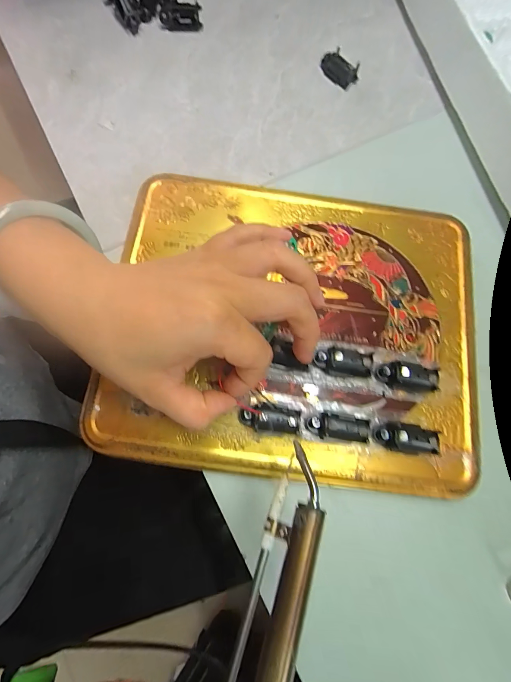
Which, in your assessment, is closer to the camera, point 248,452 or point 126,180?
point 248,452

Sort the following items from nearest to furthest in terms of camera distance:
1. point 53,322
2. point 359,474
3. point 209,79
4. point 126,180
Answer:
point 53,322 → point 359,474 → point 126,180 → point 209,79

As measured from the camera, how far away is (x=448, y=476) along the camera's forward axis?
19.3 cm

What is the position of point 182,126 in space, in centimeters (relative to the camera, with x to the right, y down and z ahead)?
(-5.9, -17.3, 26.7)

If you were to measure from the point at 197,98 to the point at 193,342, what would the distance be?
244mm

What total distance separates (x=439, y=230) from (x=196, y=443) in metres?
0.219

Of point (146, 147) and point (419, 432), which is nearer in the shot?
point (419, 432)

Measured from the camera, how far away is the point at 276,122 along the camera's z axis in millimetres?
273

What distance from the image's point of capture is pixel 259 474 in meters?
0.192

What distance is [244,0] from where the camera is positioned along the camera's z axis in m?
0.311

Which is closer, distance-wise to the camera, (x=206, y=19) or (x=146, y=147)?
(x=146, y=147)

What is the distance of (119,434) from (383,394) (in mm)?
159

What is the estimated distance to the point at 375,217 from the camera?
0.235m

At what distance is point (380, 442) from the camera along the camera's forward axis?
196 millimetres

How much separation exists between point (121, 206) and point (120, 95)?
11.1cm

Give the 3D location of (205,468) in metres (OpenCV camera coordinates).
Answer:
(-0.029, 0.074, 0.192)

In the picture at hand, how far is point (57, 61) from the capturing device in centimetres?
28.4

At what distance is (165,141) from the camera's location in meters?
0.263

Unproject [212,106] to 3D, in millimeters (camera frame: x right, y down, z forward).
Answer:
(-35, -194, 274)

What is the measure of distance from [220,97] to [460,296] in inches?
9.79

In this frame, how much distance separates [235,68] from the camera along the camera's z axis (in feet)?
0.943

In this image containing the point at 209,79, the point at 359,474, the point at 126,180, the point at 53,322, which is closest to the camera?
the point at 53,322

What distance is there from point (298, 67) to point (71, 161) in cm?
20.7
